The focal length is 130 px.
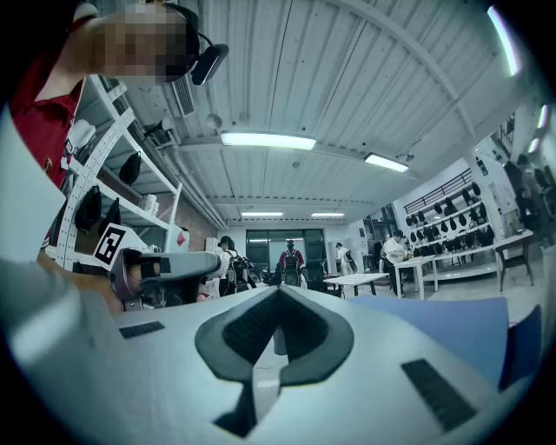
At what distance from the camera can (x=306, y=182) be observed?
3.187 meters

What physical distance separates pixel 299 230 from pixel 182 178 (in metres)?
4.214

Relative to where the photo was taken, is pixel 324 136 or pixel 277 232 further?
pixel 277 232

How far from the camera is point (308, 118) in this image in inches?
63.16

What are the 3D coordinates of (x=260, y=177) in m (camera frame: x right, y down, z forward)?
(-0.482, -1.033, 2.939)

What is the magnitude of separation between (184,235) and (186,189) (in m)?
1.359

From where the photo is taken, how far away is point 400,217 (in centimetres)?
363.8

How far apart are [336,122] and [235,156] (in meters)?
1.846

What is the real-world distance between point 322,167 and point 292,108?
58.15 inches

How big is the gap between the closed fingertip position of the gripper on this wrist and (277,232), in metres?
4.997

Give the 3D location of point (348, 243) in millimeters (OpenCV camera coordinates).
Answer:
(2748, 883, 4915)

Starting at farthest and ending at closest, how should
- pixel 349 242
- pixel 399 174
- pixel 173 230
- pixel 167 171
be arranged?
1. pixel 349 242
2. pixel 399 174
3. pixel 167 171
4. pixel 173 230

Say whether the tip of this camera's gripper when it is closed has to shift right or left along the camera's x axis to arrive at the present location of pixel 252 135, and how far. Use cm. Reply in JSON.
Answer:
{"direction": "left", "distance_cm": 35.2}

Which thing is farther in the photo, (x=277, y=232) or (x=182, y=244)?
(x=277, y=232)

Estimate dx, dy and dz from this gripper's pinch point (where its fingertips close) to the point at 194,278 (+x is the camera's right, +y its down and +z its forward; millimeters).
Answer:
(-98, 16, 28)

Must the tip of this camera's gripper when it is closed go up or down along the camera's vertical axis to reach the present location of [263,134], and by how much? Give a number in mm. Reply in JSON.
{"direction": "up", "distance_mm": 1160}

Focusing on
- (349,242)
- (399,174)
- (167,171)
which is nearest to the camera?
(167,171)

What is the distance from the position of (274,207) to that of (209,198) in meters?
2.013

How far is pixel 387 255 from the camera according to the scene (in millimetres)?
2396

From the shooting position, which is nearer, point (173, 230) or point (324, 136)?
point (173, 230)

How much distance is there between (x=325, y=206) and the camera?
13.745 feet

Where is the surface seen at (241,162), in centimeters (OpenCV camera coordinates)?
(-79.7, -118.3, 242.9)

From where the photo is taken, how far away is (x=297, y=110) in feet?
4.874

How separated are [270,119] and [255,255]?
431.9 cm

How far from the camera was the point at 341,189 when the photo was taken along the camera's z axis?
3516 mm

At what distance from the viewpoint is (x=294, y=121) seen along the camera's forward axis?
5.409 feet

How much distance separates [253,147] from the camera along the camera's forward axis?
209.0 centimetres
